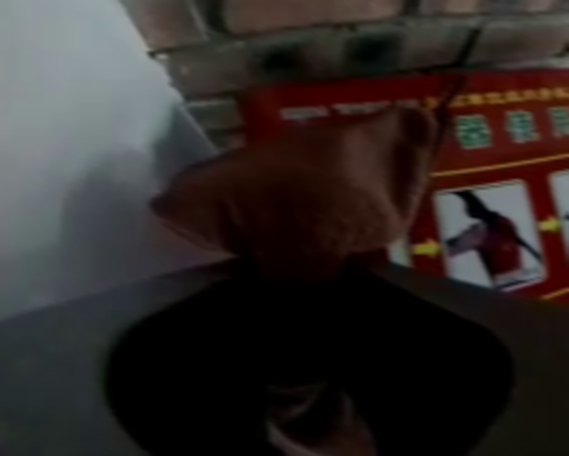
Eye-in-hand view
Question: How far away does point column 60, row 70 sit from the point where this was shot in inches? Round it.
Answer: 4 inches.

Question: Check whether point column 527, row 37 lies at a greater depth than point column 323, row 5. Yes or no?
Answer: Yes.

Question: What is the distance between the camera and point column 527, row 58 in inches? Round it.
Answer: 8 inches.

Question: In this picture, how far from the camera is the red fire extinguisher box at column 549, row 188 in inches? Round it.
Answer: 6 inches.

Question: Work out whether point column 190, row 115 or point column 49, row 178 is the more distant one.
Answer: Point column 190, row 115.

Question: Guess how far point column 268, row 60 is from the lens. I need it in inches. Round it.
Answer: 8 inches.

